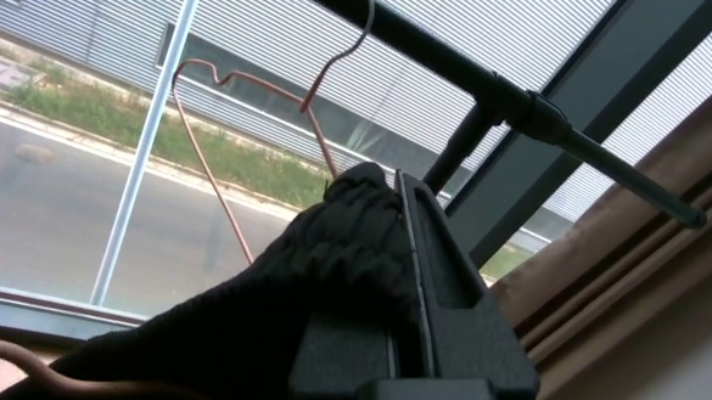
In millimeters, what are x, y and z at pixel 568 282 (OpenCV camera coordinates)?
(426, 166, 780)

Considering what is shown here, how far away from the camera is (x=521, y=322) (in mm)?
832

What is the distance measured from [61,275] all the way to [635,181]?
112.1 centimetres

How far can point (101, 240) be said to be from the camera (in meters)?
0.877

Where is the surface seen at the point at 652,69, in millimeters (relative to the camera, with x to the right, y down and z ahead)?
(503, -221, 659)

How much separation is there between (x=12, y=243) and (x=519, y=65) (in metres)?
1.140

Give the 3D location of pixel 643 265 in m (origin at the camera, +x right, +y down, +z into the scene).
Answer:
(0.505, 0.116, 0.682)

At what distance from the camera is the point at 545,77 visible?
0.811 meters

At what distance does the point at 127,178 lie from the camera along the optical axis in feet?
2.621

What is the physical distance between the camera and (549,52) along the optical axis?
779 millimetres

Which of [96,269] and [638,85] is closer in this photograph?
[638,85]

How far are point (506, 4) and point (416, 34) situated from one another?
589 millimetres

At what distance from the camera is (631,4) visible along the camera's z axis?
2.429 ft

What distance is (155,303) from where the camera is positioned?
1019 mm

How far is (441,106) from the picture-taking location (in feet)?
2.643

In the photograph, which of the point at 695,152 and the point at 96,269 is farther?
the point at 96,269

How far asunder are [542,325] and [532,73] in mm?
517

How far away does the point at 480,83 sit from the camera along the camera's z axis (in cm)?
26.3

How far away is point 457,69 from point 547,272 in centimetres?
68.1

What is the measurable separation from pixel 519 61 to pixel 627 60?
0.602 feet
